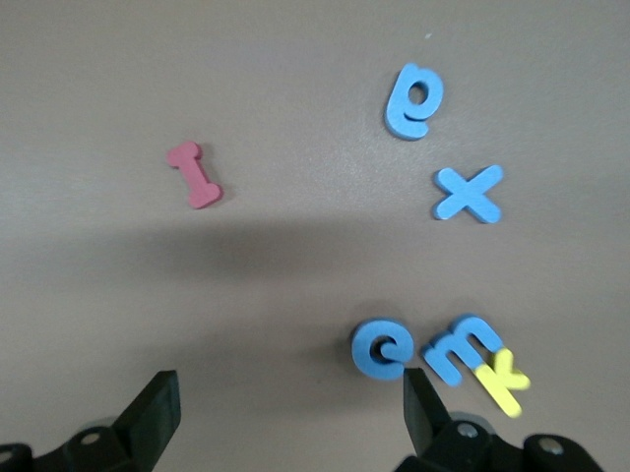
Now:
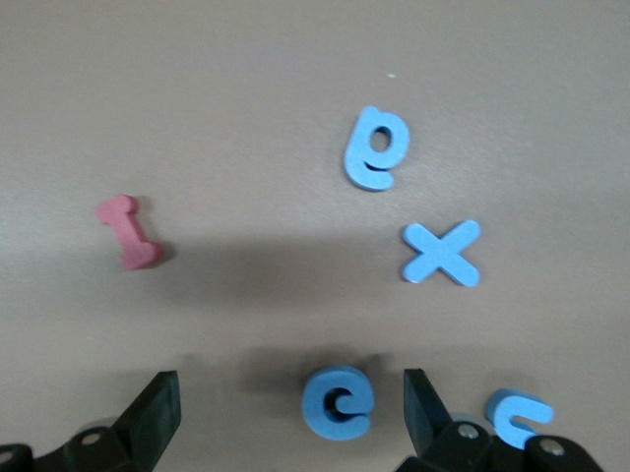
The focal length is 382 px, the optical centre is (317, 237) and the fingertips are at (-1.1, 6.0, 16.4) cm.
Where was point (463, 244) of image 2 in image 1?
[487, 186]
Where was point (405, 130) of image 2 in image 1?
[439, 85]
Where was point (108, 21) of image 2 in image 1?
out of view
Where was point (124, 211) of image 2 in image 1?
[191, 157]
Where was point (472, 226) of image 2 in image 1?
[495, 171]
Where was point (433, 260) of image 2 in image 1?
[461, 199]
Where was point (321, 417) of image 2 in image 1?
[369, 361]
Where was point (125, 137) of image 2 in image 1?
[190, 91]
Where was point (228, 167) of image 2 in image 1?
[282, 118]
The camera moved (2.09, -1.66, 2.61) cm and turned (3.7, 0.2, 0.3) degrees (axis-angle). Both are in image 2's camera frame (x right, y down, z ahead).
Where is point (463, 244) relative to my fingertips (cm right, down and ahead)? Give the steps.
Same point in image 1: (487, 186)
Lens distortion: small
Without the rotation = (487, 186) rotated by (-3.7, -0.2, -0.3) degrees = (484, 210)
Parallax in y = 210 − 244 = -34 px
Pixels from centre = 210 − 237 = -27 px
Depth = (focal length × move down − pixels from centre × move ahead) / parallax = (382 × (-1.66) − (-27) × 2.61) / (-34) = (-634.12 − (-70.47)) / (-34) = -563.65 / (-34) = 16.6 cm
Right of the camera = (x − centre x) × depth / focal length = (463 − 317) × 16.6 / 382 = 6.3 cm
Down from the camera = (y − centre y) × depth / focal length = (244 − 237) × 16.6 / 382 = 0.3 cm
Offset = (right, down, depth) − fingertips = (6.3, 0.3, 16.6) − (-1.1, 6.0, 16.4) = (7.4, -5.7, 0.2) cm
Between the fingers? no
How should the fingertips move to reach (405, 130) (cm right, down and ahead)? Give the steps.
Same point in image 1: (439, 85)
Lens distortion: small
Without the rotation = (439, 85) rotated by (-3.7, -0.2, -0.3) degrees = (434, 112)
Parallax in x = 434 − 405 = 29 px
Pixels from centre = 434 − 317 = 117 px
Depth = (focal length × move right − pixels from centre × move ahead) / parallax = (382 × 2.09 − 117 × 2.61) / 29 = (798.38 − 305.37) / 29 = 493.01 / 29 = 17.0 cm
Right of the camera = (x − centre x) × depth / focal length = (405 − 317) × 17.0 / 382 = 3.9 cm
Down from the camera = (y − centre y) × depth / focal length = (130 − 237) × 17.0 / 382 = -4.8 cm
Offset = (right, down, depth) − fingertips = (3.9, -4.8, 17.0) − (-1.1, 6.0, 16.4) = (5.0, -10.8, 0.6) cm
Between the fingers? no
